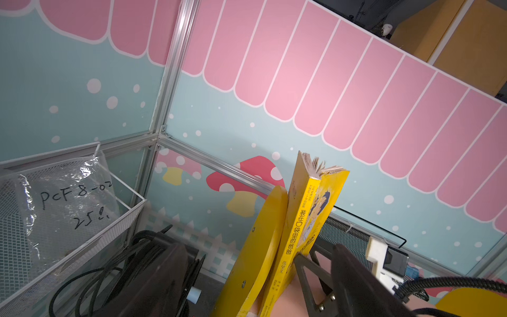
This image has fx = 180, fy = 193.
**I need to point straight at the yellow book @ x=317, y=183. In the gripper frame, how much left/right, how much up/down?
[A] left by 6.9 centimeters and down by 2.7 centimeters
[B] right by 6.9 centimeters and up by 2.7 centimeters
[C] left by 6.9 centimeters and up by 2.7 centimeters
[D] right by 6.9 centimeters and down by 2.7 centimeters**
D

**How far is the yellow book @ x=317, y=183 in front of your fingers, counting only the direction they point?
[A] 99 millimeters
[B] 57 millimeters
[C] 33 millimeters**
A

